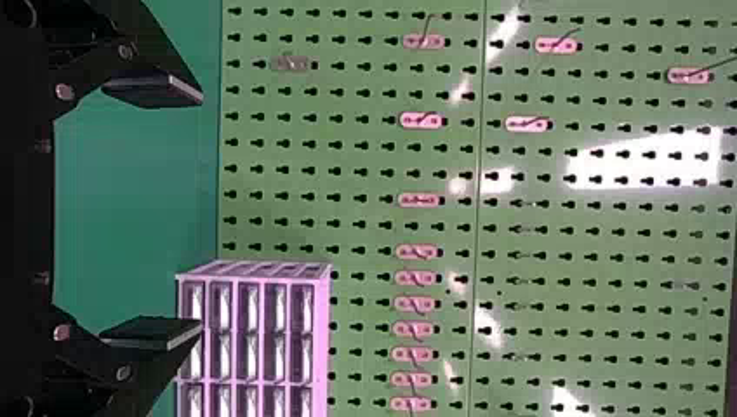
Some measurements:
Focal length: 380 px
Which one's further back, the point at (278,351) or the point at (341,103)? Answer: the point at (341,103)
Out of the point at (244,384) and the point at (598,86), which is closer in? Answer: the point at (244,384)
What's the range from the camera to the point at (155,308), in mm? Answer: About 514 mm from the camera.
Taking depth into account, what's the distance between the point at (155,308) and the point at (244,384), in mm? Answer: Just about 179 mm.
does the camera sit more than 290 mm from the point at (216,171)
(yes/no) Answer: yes
